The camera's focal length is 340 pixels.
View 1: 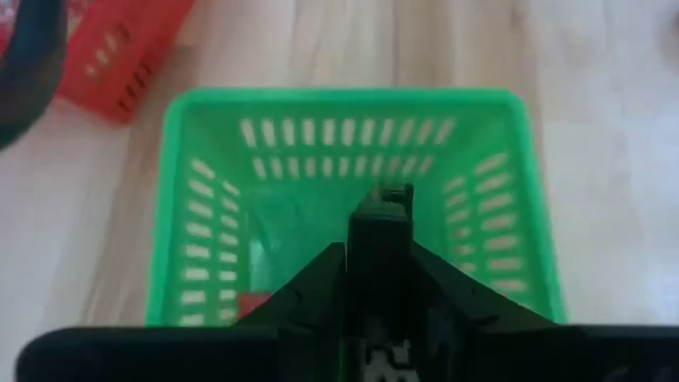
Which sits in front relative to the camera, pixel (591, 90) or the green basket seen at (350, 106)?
the green basket seen at (350, 106)
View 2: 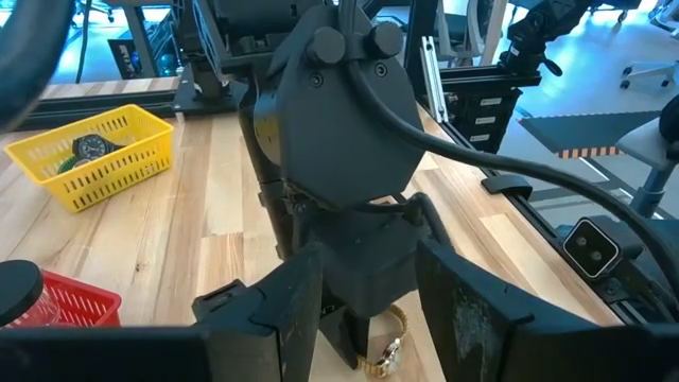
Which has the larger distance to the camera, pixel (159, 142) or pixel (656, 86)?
pixel (656, 86)
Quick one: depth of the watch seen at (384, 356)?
roughly 10.6 in
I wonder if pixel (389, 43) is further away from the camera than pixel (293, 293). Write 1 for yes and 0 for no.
1
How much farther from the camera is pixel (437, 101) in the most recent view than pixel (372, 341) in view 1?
19.5 in
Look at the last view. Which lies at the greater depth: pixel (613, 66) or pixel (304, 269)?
pixel (613, 66)
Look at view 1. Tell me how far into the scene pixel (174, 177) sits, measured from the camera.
roughly 3.9 in
